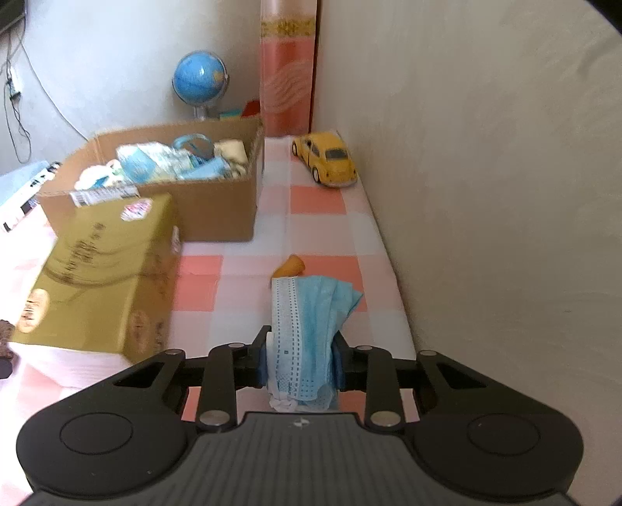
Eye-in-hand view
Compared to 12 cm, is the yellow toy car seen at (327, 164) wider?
No.

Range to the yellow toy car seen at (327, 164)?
30.1 cm.

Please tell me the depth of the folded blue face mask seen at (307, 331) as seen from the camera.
12.1 cm.

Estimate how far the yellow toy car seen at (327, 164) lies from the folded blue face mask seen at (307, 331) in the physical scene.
22.9 cm.

